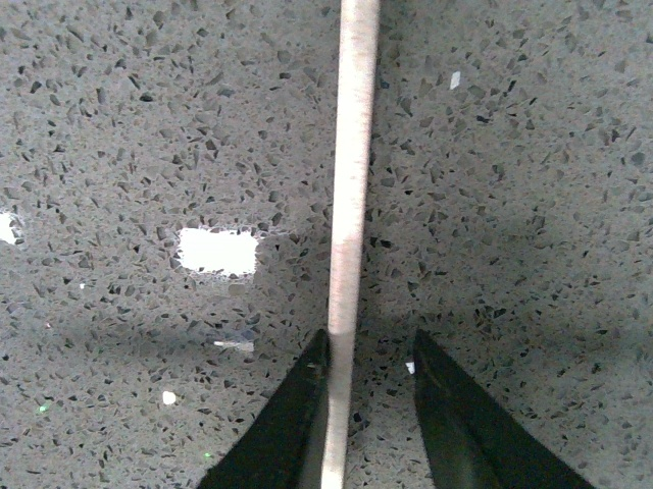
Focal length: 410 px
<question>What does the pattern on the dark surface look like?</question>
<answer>It is grey with many small, irregular speckles and chips, like terrazzo or speckled stone.</answer>
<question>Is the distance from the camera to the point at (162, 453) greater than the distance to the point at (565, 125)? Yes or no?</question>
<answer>yes</answer>
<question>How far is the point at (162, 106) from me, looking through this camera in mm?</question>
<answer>92</answer>
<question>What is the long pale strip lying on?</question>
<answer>The long pale strip is lying on a dark grey speckled surface.</answer>
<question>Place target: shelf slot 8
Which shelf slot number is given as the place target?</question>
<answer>Slot 8</answer>
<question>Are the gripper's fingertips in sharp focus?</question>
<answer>No, the dark fingertips at the bottom look blurry.</answer>
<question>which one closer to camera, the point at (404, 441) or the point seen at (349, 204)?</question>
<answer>point seen at (349, 204)</answer>
